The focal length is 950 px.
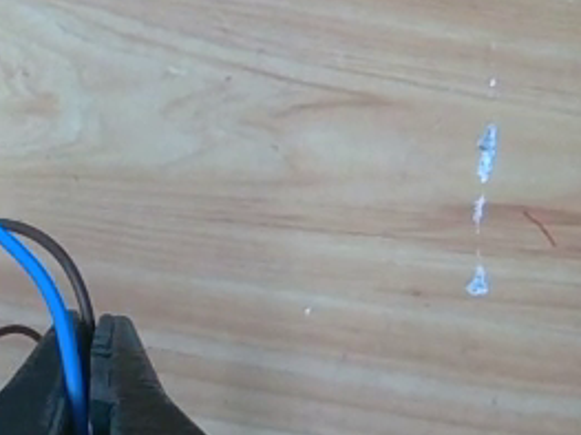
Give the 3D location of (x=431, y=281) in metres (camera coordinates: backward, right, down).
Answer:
(-0.225, 0.031, 0.015)

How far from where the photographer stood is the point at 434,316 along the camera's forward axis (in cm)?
22.2

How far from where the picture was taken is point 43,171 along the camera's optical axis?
0.743 feet

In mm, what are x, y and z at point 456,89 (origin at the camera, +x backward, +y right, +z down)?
(-241, 39, -31)

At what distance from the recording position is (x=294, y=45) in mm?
242

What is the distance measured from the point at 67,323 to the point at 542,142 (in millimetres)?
141

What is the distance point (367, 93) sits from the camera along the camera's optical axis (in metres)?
0.239

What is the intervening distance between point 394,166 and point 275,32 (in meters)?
0.046

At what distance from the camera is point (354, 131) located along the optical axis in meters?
0.236

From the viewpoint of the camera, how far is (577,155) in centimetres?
23.8

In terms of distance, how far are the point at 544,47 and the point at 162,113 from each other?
95 millimetres

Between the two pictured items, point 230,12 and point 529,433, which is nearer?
point 529,433

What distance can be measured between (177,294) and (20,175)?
0.049 m

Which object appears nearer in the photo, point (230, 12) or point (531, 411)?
point (531, 411)

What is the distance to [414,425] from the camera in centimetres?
21.4

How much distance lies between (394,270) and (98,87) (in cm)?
8.5

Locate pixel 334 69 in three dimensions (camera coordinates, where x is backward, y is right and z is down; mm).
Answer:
(-240, 10, -37)

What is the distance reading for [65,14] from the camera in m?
0.240

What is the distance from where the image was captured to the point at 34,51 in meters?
0.236

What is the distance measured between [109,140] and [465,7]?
3.75 inches
